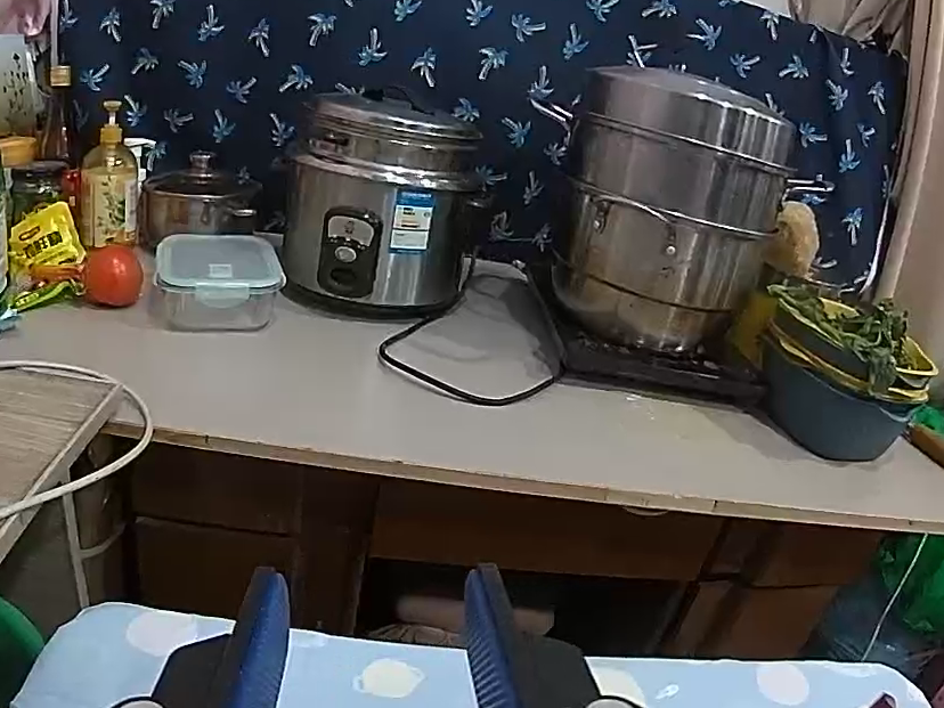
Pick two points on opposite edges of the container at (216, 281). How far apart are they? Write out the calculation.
True size ≈ 14.3 cm
Edges: (155, 281), (283, 284)
Size in the image = sqrt((283 - 155)^2 + (284 - 281)^2) = 128 px
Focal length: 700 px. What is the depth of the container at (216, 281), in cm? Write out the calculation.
Distance = focal length * true size / size in the image = 700 * 14.3 / 128 = 78.2 cm
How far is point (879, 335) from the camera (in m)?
0.624
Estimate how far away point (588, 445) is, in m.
0.671
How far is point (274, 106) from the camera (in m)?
1.048
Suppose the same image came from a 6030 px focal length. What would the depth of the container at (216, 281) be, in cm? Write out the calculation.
Distance = focal length * true size / size in the image = 6030 * 14.3 / 128 = 673.7 cm
